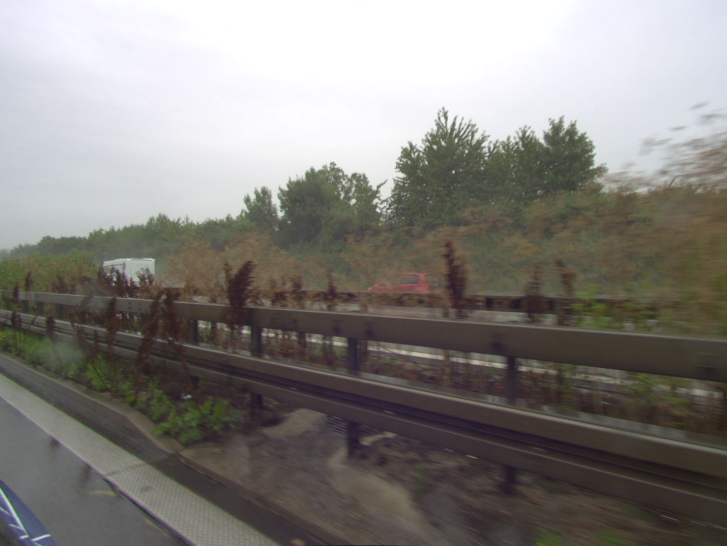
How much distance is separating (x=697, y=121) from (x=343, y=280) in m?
3.82

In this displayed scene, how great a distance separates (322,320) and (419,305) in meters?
1.55

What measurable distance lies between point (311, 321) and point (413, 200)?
30.1 metres

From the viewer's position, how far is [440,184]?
34.7m

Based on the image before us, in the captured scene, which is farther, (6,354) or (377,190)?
(377,190)

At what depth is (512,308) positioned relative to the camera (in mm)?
4467

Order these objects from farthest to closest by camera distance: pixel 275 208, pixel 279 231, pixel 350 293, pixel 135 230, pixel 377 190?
1. pixel 135 230
2. pixel 275 208
3. pixel 279 231
4. pixel 377 190
5. pixel 350 293

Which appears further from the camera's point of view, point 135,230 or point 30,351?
point 135,230

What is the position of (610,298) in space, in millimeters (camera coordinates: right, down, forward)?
(2324, 234, 4256)

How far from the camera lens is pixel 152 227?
7694 centimetres

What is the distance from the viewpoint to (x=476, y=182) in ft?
117

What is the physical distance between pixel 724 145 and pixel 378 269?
3.30 metres

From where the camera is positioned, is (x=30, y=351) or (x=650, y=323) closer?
(x=650, y=323)

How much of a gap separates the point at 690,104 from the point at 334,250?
36817 millimetres

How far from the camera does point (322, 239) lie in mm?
41057

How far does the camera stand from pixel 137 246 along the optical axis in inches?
2941

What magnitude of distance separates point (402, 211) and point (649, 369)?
38.7 metres

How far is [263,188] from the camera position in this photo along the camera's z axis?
52.6 meters

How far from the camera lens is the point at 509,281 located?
4.48 metres

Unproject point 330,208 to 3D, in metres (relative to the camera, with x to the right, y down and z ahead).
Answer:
(-3.28, -6.13, 44.45)

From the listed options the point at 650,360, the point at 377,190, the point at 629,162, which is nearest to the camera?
the point at 650,360

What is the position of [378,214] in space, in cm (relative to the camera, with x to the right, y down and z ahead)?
(134, -503, 4056)

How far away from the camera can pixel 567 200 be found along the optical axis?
29579 mm
